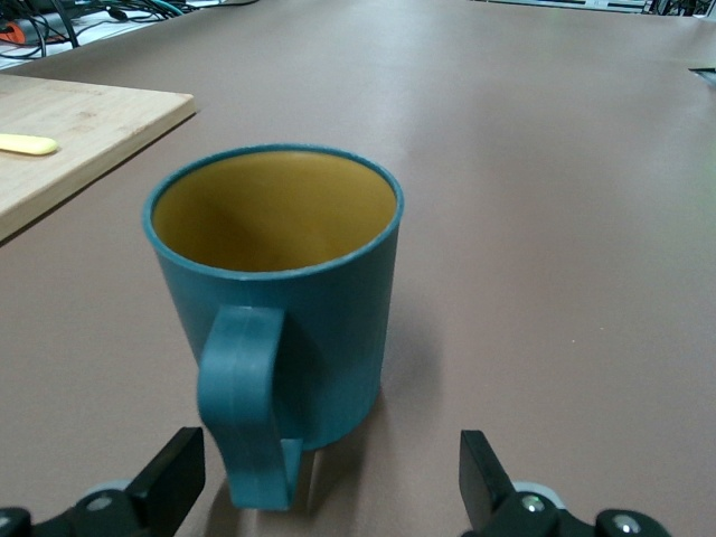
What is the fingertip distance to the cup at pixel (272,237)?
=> Distance is 8.2 cm.
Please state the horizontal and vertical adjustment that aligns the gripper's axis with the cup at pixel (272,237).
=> Shift 2.6 cm to the left and 7.5 cm up.
